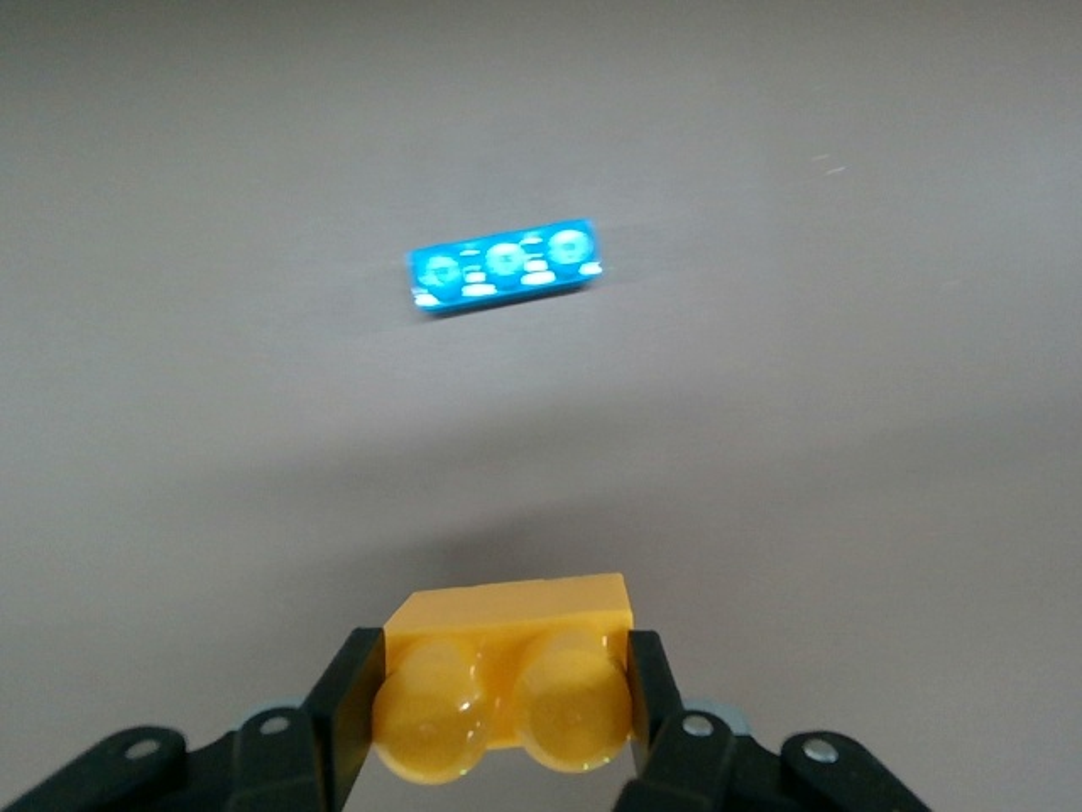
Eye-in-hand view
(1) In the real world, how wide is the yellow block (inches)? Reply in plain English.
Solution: Somewhere near 2.1 inches.
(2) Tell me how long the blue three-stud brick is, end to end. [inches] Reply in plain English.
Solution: around 3.7 inches
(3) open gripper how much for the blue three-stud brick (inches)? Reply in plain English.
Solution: Roughly 1.3 inches.
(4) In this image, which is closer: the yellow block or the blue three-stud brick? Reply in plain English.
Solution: That's the yellow block.
